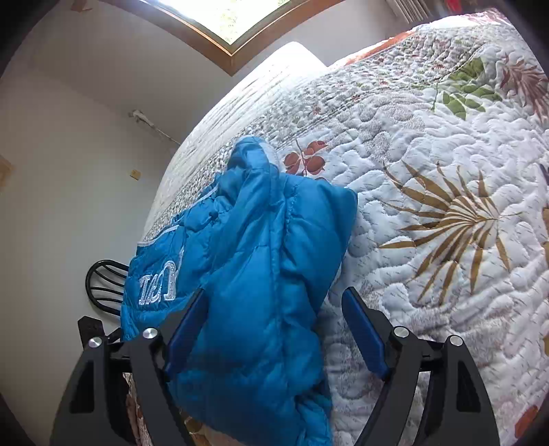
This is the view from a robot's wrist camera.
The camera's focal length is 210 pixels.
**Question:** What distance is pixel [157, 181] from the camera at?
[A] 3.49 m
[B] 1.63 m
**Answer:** B

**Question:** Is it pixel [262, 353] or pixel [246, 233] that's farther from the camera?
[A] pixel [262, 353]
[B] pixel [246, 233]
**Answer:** B

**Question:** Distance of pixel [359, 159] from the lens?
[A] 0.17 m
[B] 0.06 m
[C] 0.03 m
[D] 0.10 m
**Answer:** A

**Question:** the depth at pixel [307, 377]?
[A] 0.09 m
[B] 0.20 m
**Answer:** A

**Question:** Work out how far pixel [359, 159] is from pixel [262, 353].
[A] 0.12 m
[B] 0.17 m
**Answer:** B

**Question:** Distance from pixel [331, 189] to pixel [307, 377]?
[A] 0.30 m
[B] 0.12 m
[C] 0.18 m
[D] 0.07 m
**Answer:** B

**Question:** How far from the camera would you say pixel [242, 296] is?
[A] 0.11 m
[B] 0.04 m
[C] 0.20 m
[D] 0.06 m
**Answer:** A

